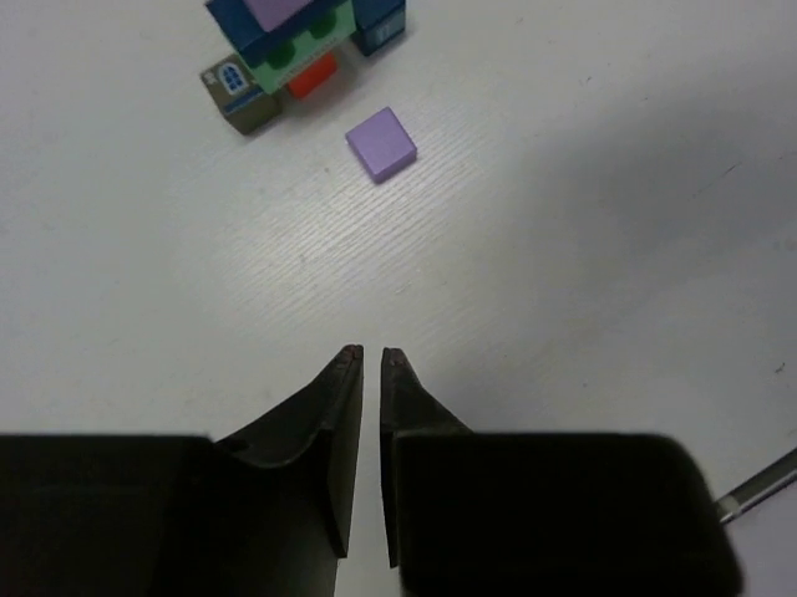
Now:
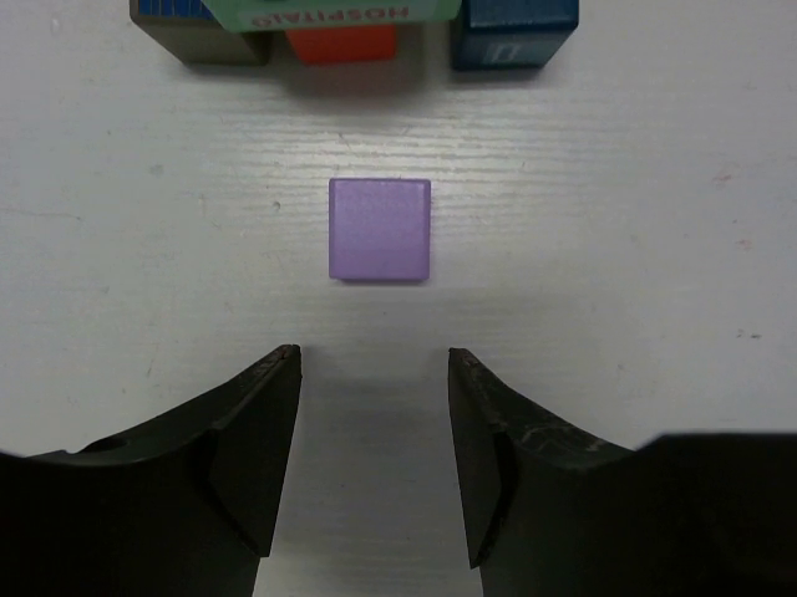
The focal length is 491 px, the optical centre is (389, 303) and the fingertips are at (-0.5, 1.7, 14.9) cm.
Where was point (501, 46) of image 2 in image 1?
[381, 30]
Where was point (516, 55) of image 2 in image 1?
[389, 30]
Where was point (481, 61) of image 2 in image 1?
[376, 44]
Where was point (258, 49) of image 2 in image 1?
[277, 103]
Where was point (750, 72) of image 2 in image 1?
out of view
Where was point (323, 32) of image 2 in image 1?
[304, 73]
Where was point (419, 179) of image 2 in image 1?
[384, 109]
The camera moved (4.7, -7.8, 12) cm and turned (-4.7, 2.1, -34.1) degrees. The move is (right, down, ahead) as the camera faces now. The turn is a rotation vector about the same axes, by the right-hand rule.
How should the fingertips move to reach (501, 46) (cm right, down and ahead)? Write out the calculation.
Same point in image 1: (381, 30)
Lens distortion: small, but the point shifts too little to triangulate reliably
Estimated depth ≈ 13.3 cm
Right of the camera = (x - centre x) · depth / focal length = (501 - 389) · 13.3 / 491 = 3.0 cm
Down from the camera = (y - centre y) · depth / focal length = (46 - 303) · 13.3 / 491 = -7.0 cm
From the fingertips = (right, down, depth) - fingertips = (3.0, -7.0, 13.3) - (-0.5, 1.7, 14.9) = (3.5, -8.7, -1.6) cm
Is that point where the fingertips would close? no
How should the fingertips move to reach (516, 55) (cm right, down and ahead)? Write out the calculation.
Same point in image 1: (389, 30)
Lens distortion: small
Without the rotation = (389, 30) rotated by (4.7, -2.1, 34.1) degrees = (543, 23)
Disparity in y = 23 - 55 = -32 px
Pixels from centre = 23 - 303 = -280 px
Depth = (focal length · move down - pixels from centre · move ahead) / disparity = (491 · (-7.8) - (-280) · 12) / (-32) = (-3829.8 - (-3360)) / (-32) = -469.8 / (-32) = 14.7 cm
Right of the camera = (x - centre x) · depth / focal length = (516 - 389) · 14.7 / 491 = 3.8 cm
Down from the camera = (y - centre y) · depth / focal length = (55 - 303) · 14.7 / 491 = -7.4 cm
From the fingertips = (right, down, depth) - fingertips = (3.8, -7.4, 14.7) - (-0.5, 1.7, 14.9) = (4.3, -9.1, -0.2) cm
Is that point where the fingertips would close? no
